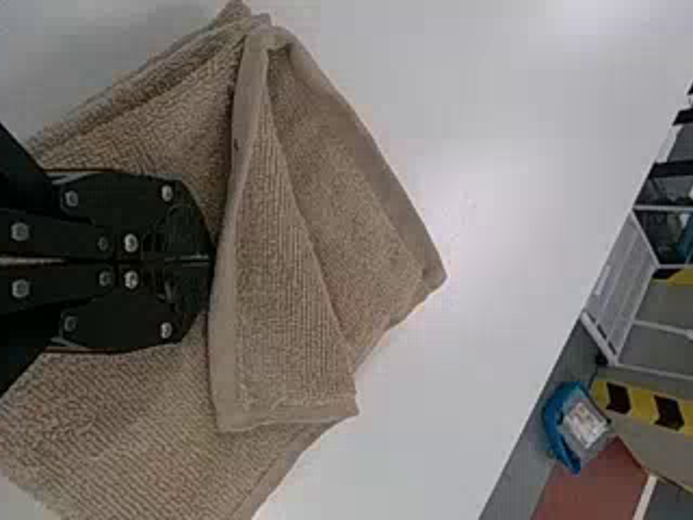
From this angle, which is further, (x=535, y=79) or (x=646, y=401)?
(x=646, y=401)

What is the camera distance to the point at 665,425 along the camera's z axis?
5.564 ft

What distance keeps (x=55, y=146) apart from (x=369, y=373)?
20.5cm

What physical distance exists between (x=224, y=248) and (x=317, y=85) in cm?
9.7

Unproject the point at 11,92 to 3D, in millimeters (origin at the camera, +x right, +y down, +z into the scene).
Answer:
(-136, -69, 197)

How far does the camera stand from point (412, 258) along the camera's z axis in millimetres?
294

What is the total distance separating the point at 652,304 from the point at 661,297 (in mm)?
45

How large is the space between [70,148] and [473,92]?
0.261 metres

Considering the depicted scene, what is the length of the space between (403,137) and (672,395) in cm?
192.6

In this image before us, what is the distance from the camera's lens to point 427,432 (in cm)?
32.5

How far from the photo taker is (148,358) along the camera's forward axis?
215 millimetres

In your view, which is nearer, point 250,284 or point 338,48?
point 250,284

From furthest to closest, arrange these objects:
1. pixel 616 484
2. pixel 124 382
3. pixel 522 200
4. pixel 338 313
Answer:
1. pixel 616 484
2. pixel 522 200
3. pixel 338 313
4. pixel 124 382

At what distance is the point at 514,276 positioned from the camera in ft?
1.204

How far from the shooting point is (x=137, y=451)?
8.40 inches

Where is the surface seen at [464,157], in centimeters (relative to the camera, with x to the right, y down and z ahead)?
(8.5, -7.4, 33.5)

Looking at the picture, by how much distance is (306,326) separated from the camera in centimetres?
24.5

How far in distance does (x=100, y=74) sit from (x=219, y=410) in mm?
164

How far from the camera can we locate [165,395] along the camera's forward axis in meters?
0.219

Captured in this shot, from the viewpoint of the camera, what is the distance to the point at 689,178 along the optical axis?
2267 mm

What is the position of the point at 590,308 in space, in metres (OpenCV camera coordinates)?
(0.953, 0.191, 1.785)

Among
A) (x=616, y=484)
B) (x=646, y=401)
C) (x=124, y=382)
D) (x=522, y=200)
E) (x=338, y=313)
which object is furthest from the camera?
(x=616, y=484)

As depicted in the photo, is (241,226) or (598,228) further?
(598,228)
